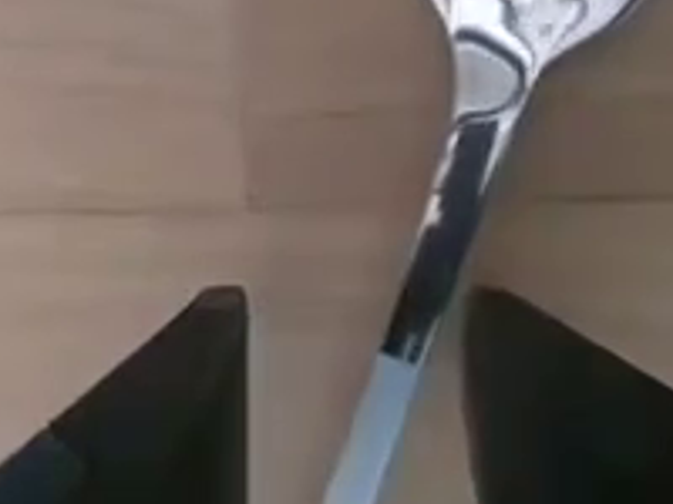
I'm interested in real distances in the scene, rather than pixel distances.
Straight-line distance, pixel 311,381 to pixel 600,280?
3.0 centimetres
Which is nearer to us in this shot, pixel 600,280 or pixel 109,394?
pixel 109,394
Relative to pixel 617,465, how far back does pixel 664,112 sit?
2.5 centimetres
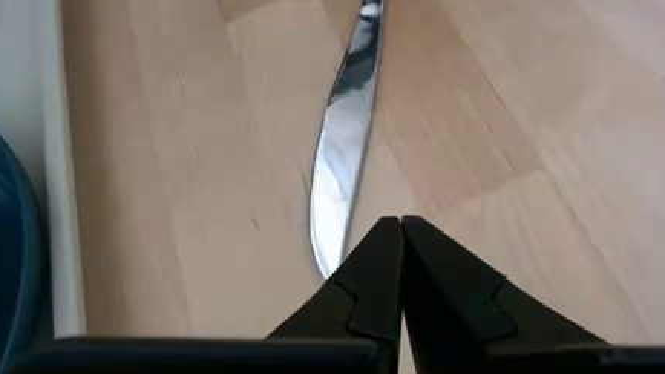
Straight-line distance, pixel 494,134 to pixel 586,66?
4.4 centimetres
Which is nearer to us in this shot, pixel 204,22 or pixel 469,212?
pixel 469,212
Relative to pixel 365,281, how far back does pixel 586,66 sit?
10.8 centimetres
